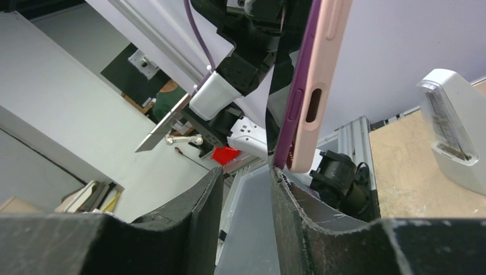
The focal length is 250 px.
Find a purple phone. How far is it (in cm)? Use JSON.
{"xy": [297, 87], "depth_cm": 11.3}
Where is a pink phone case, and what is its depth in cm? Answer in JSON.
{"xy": [313, 103], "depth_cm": 11.6}
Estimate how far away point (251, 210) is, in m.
0.830
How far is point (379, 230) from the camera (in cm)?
3.3
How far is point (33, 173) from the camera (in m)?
2.205
